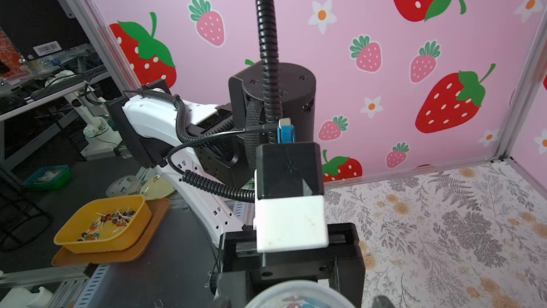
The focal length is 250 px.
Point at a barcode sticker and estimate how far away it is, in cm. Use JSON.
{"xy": [51, 47], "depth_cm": 63.1}
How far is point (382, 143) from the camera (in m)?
0.784
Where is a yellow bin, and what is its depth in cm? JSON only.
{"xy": [113, 241], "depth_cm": 69.0}
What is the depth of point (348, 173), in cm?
84.8
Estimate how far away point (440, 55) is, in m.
0.630
